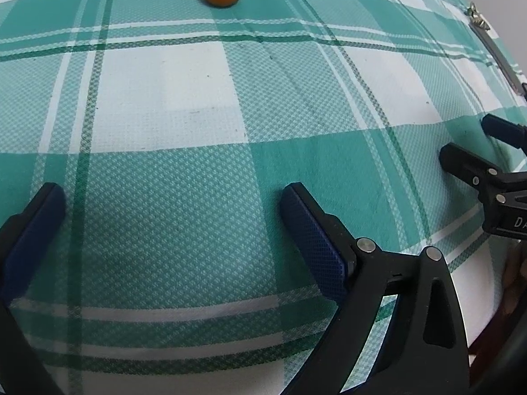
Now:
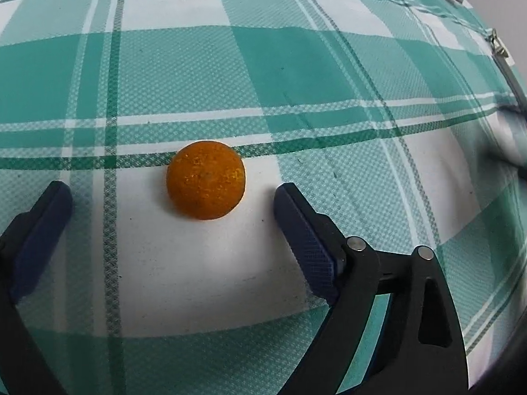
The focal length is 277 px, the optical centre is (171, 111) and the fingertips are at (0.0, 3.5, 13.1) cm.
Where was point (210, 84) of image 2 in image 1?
[177, 6]
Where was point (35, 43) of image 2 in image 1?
out of view
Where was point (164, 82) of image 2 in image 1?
[145, 6]
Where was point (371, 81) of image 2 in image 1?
[315, 12]
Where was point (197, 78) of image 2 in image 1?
[169, 3]
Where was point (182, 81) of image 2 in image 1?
[158, 6]
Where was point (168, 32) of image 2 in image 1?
out of view
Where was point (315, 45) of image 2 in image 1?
out of view
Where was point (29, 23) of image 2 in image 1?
out of view
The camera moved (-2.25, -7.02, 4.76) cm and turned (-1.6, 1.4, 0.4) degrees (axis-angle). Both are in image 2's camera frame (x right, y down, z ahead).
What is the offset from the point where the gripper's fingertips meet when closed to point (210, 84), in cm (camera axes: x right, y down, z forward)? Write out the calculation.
In image 1: (177, 6)
Lens distortion: small
Corrected for the turn = (177, 6) rotated by (1.6, -1.4, -0.4) degrees = (169, -3)
Shift in y = -3 − 84 = -87 px
Pixels from centre = -3 − 111 = -114 px
Depth = (focal length × move down − pixels from centre × move ahead) ÷ shift = (277 × (-7.02) − (-114) × 4.76) ÷ (-87) = (-1944.54 − (-542.64)) ÷ (-87) = -1401.9 ÷ (-87) = 16.1 cm
Right of the camera = (x − centre x) × depth ÷ focal length = (210 − 171) × 16.1 ÷ 277 = 2.3 cm
Down from the camera = (y − centre y) × depth ÷ focal length = (84 − 111) × 16.1 ÷ 277 = -1.6 cm
Offset = (right, down, depth) − fingertips = (2.3, -1.6, 16.1) − (0.0, 3.5, 13.1) = (2.3, -5.1, 3.0) cm
Between the fingers? no
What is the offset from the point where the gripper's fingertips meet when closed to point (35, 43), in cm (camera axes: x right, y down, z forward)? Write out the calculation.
In image 1: out of view, so can't triangulate
Depth by eye ≈ 17.7 cm
Right of the camera ≈ -9.7 cm
Down from the camera ≈ -4.8 cm
Offset = (right, down, depth) − fingertips = (-9.7, -4.8, 17.7) − (0.0, 3.5, 13.1) = (-9.7, -8.3, 4.6) cm
Between the fingers? no
